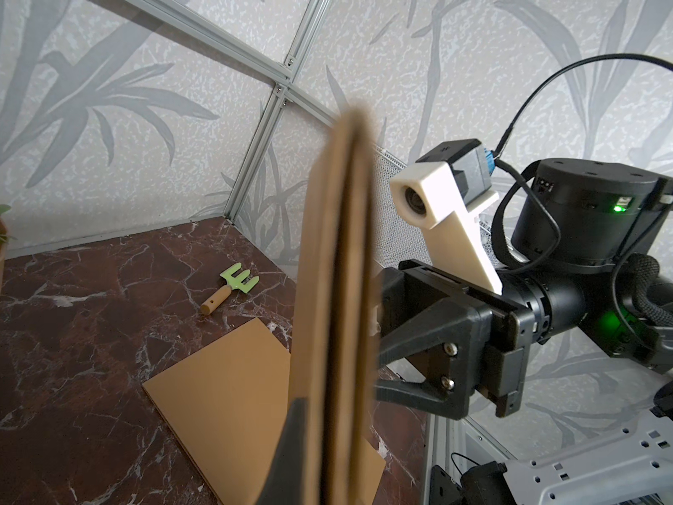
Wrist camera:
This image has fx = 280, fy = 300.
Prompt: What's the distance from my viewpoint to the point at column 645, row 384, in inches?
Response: 24.2 in

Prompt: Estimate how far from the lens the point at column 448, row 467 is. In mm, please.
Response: 577 mm

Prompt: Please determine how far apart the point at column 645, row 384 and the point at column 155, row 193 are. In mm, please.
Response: 1068 mm

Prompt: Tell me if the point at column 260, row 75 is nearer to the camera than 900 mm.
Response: yes

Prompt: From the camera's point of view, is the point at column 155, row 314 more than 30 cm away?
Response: yes

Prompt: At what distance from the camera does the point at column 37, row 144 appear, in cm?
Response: 36.5 cm

